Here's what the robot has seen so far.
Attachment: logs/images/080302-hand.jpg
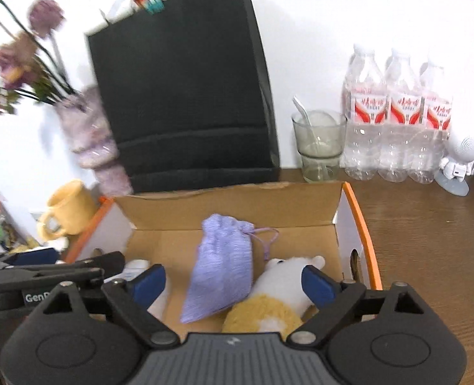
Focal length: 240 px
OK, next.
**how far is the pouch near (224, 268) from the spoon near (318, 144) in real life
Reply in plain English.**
The distance of the spoon near (318, 144) from the pouch near (224, 268) is about 8.8 inches.

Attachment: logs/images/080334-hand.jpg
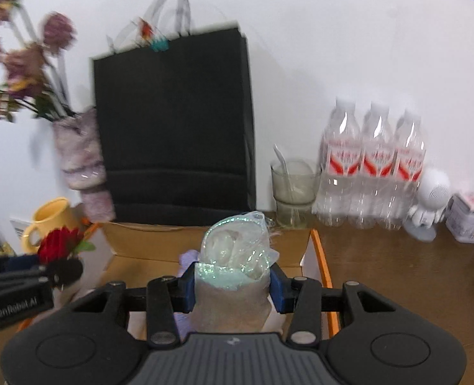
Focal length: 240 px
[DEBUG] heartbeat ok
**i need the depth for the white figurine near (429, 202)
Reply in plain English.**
The distance between the lens and the white figurine near (429, 202) is 13.0 inches.

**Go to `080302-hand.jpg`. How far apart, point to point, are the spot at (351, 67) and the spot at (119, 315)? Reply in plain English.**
A straight line from the spot at (351, 67) to the spot at (119, 315) would be 15.3 inches long.

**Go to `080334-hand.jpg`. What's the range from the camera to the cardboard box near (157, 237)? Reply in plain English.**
In camera coordinates, the cardboard box near (157, 237) has a depth of 13.0 inches.

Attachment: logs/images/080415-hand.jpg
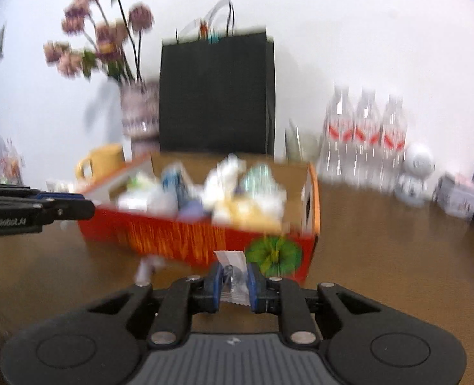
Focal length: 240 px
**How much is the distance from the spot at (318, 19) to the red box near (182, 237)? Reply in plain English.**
Measured in 3D, the distance from the spot at (318, 19) to the red box near (182, 237) is 21.2 inches.

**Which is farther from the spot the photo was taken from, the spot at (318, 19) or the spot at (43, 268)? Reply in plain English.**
Of the pair the spot at (318, 19) and the spot at (43, 268), the one farther out is the spot at (318, 19).

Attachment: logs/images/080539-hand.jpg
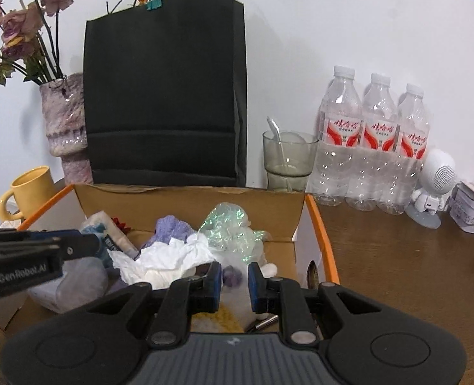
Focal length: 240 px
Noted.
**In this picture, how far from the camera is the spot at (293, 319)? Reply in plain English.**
The z-distance from the camera to the spot at (293, 319) is 2.5 inches.

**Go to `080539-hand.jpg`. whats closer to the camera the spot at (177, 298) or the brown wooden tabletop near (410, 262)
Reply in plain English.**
Of the brown wooden tabletop near (410, 262) and the spot at (177, 298), the one nearer the lens is the spot at (177, 298).

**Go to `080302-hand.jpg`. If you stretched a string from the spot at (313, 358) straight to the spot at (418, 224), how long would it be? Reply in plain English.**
Going straight from the spot at (313, 358) to the spot at (418, 224) covers 13.1 inches.

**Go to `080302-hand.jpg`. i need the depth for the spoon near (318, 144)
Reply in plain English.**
From where the picture was taken, the spoon near (318, 144) is about 13.1 inches away.

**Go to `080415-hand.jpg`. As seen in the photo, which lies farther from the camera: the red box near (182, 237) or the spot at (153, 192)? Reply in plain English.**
Comparing how far the red box near (182, 237) and the spot at (153, 192) are from the camera, the farther is the spot at (153, 192).

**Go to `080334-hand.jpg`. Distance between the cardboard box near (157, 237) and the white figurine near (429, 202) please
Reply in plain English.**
Measured point to point, the cardboard box near (157, 237) and the white figurine near (429, 202) are 18.5 inches apart.

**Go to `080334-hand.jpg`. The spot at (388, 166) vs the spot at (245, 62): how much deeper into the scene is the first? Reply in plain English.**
The distance from the camera to the spot at (388, 166) exceeds that to the spot at (245, 62) by 2.2 inches.

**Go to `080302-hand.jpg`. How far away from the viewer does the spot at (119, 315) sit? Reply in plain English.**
The image puts the spot at (119, 315) at a depth of 2.5 inches.

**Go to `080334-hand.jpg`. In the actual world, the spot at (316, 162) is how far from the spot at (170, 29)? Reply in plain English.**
The segment joining the spot at (316, 162) and the spot at (170, 29) has a length of 14.3 inches.

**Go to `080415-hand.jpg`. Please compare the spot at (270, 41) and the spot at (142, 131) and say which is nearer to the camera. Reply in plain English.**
Of the spot at (270, 41) and the spot at (142, 131), the lower depth value goes to the spot at (270, 41).

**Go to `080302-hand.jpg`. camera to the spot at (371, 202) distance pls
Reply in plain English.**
From the lens, the spot at (371, 202) is about 12.8 inches away.

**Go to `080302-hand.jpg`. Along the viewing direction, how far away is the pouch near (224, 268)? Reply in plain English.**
The pouch near (224, 268) appears at a camera distance of 9.3 inches.

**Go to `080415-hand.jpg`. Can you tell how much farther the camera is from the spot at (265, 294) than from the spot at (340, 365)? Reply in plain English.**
The depth of the spot at (265, 294) exceeds that of the spot at (340, 365) by 1.9 inches.

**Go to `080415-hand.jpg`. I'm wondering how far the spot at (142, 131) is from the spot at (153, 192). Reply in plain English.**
The Euclidean distance from the spot at (153, 192) to the spot at (142, 131) measures 10.3 inches.

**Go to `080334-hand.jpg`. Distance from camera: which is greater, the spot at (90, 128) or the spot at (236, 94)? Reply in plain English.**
Looking at the spot at (90, 128) and the spot at (236, 94), the one further back is the spot at (90, 128).

